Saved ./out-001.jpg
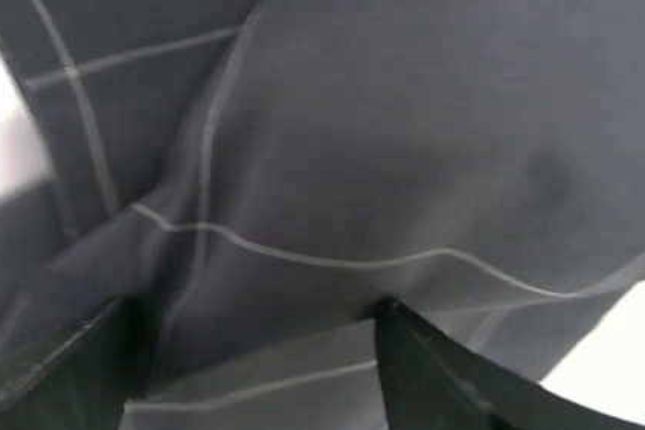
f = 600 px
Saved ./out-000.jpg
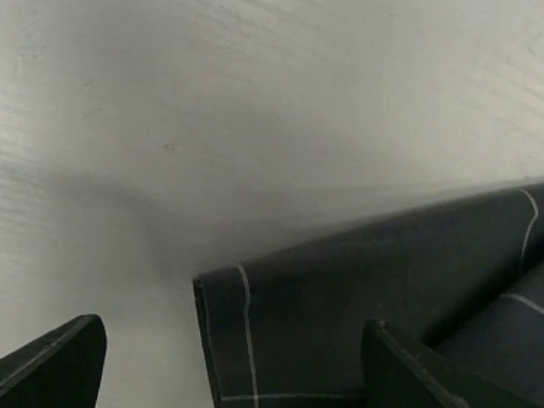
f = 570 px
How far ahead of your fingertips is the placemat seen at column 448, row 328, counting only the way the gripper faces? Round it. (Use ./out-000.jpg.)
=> About 1 in
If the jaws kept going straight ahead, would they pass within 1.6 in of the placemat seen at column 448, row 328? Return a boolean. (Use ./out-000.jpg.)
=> False
